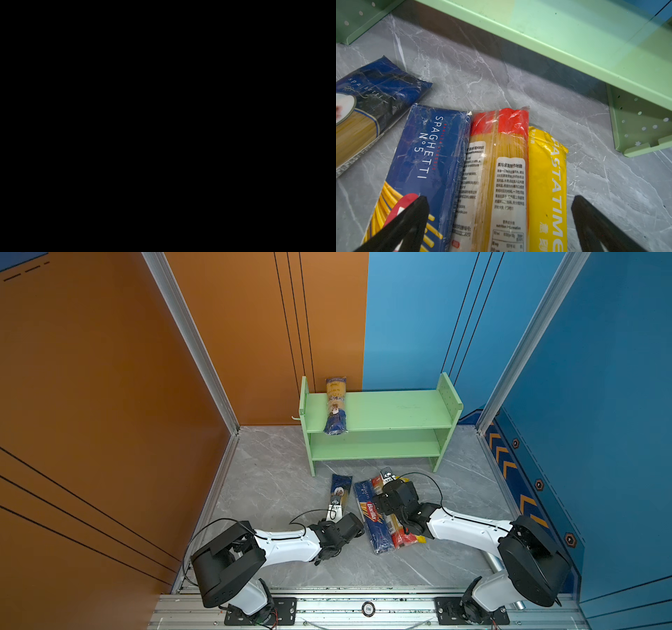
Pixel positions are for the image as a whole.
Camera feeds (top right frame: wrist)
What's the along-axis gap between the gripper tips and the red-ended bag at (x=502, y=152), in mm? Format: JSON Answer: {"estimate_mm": 69}
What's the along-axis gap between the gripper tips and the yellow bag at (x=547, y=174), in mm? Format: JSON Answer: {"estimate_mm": 68}
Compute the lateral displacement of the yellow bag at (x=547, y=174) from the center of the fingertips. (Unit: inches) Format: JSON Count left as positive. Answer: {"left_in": -2}
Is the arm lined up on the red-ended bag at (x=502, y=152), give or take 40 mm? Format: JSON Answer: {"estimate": true}
